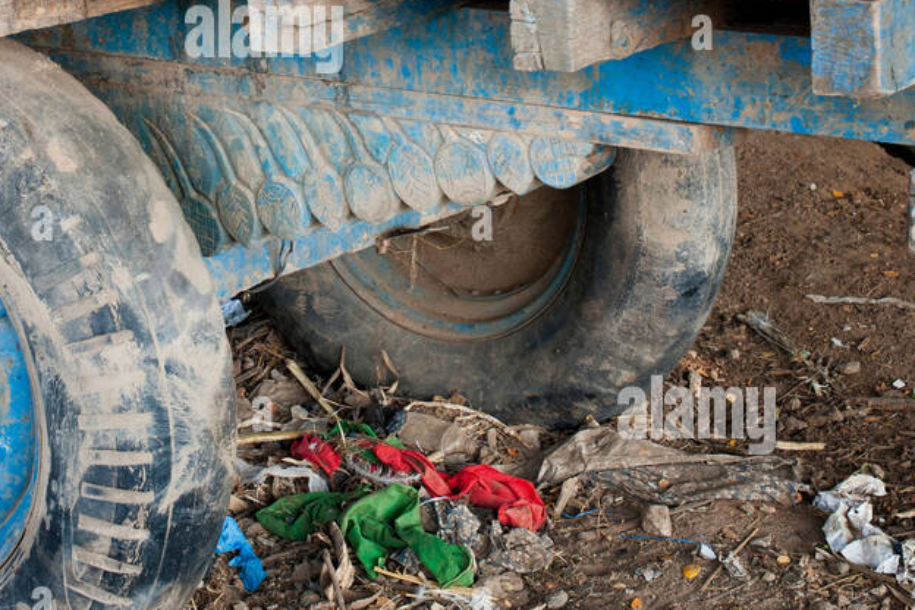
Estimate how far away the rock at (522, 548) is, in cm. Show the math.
Edges: (490, 542), (554, 560)
True size: about 14.0 cm
Size in pixels = sqrt((554 - 490)^2 + (560 - 542)^2) = 66 px
Focal length: about 1600 px
Distance = focal length * true size / size in pixels = 1600 * 14.0 / 66 = 339.4 cm
